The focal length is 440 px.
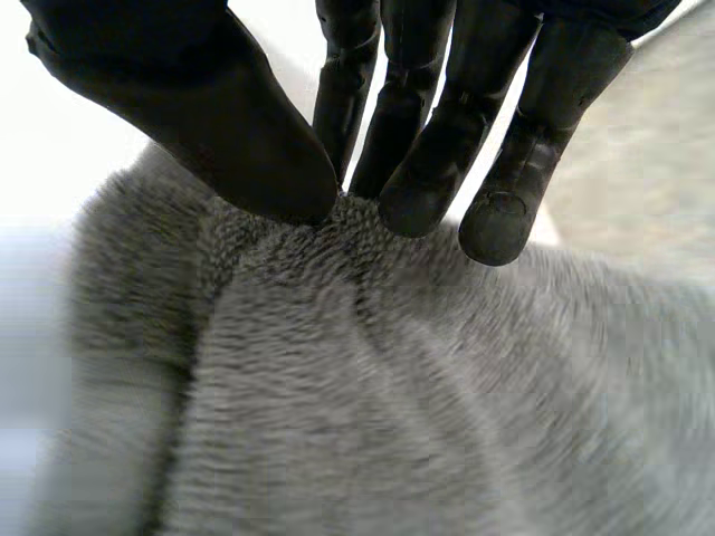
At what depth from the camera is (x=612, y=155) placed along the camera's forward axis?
682 mm

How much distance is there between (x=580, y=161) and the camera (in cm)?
71.8

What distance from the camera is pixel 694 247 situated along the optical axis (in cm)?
56.1

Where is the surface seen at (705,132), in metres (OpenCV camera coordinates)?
(0.483, -0.181, 0.598)

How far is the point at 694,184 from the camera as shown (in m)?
0.585

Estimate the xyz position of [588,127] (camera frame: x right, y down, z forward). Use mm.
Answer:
(391, -228, 729)

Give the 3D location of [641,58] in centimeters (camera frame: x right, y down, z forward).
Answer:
(46.4, -33.2, 70.2)

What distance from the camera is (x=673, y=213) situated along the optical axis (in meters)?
0.592

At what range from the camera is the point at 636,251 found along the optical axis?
2.001 ft

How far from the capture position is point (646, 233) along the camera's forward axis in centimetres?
60.8

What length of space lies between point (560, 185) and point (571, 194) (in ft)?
0.094

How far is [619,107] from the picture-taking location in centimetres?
70.0

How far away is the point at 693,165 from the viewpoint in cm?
59.4
